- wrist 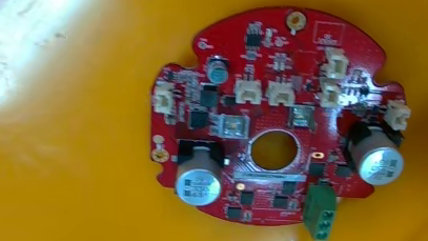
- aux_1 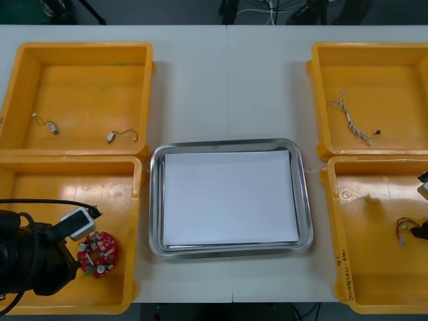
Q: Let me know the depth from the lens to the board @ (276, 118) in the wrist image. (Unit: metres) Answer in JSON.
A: {"value_m": 0.148}
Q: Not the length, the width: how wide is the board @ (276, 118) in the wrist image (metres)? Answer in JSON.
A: {"value_m": 0.088}
